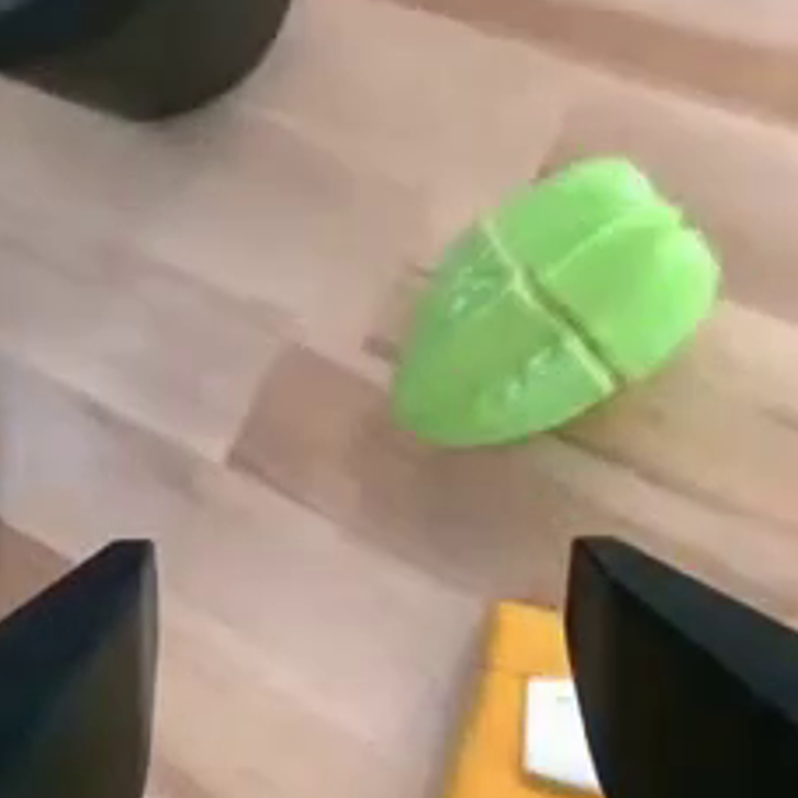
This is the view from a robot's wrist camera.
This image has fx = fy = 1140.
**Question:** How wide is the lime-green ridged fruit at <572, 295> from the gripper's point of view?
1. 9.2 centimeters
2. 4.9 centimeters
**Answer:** 2

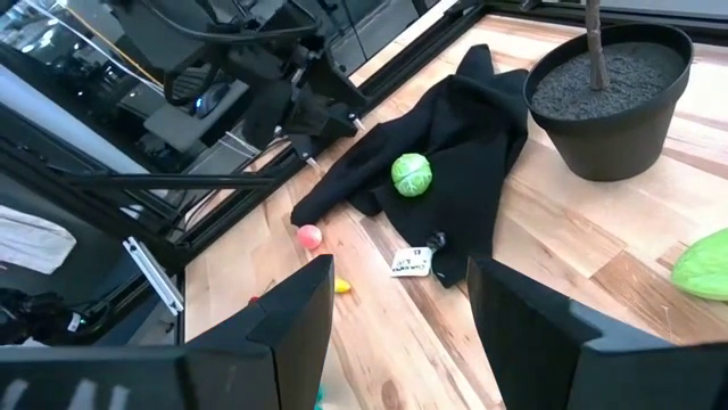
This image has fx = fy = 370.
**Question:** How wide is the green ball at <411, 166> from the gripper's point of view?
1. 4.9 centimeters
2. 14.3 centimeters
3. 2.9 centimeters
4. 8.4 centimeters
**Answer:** 1

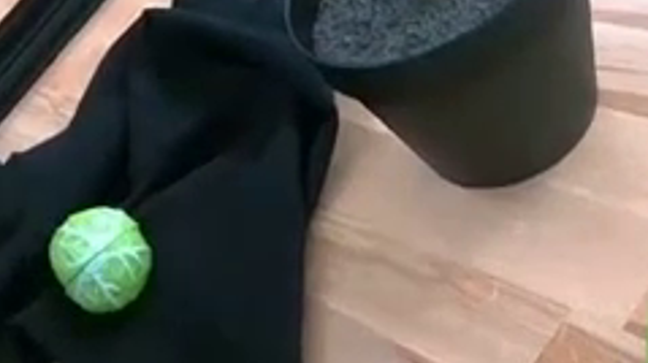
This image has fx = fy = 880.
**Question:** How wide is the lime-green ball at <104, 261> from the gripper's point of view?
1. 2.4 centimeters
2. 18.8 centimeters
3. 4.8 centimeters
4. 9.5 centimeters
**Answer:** 3

